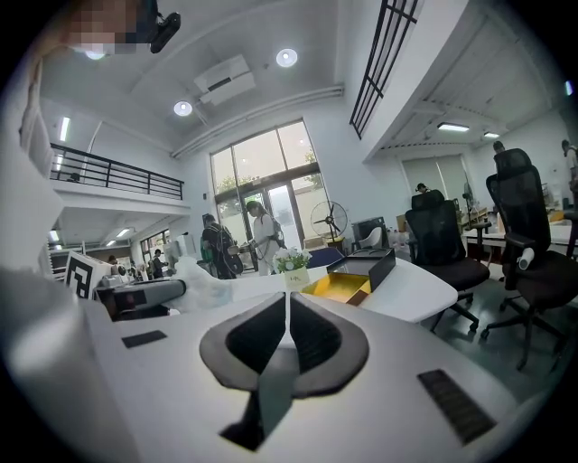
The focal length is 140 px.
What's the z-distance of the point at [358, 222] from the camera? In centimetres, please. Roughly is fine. The point at [358, 222] sits about 259 centimetres away.
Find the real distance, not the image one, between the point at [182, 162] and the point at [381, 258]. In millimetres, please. Close to 6445 millimetres.
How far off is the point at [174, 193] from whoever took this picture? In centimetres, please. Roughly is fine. 381 centimetres, roughly.
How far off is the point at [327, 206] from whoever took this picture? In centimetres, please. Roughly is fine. The camera is 297 centimetres from the point at [327, 206].
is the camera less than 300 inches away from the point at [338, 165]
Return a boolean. true
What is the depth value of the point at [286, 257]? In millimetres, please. 643 millimetres.
